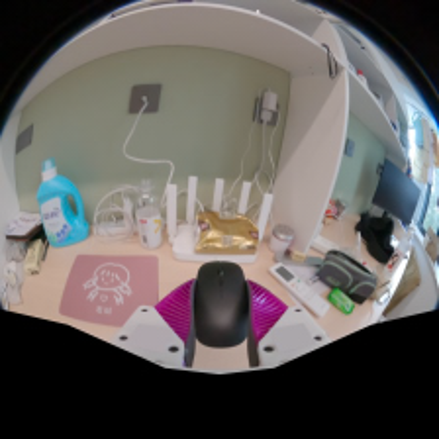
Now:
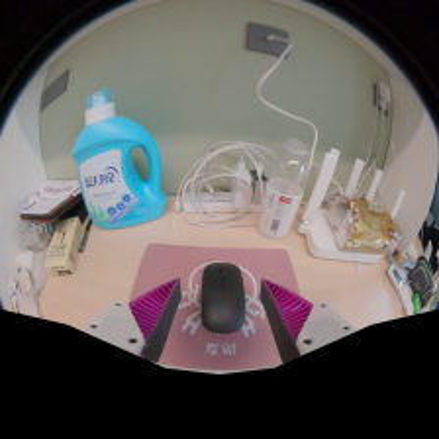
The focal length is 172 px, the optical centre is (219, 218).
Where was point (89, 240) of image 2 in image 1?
[47, 253]
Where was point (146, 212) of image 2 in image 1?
[76, 235]
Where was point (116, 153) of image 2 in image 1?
[58, 199]
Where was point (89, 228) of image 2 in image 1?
[47, 246]
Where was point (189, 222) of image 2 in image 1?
[100, 241]
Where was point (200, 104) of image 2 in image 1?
[103, 161]
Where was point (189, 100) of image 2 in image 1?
[96, 159]
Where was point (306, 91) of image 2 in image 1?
[173, 135]
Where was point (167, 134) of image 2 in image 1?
[87, 183]
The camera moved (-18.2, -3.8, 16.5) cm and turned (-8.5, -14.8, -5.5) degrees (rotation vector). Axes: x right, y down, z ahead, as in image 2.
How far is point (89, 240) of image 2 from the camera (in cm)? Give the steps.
In image 1: (47, 253)
Lens distortion: too large to triangulate
Depth by eye ≈ 28.6 cm
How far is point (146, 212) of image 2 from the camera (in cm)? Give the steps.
In image 1: (76, 235)
Lens distortion: too large to triangulate
Depth by eye ≈ 32.5 cm
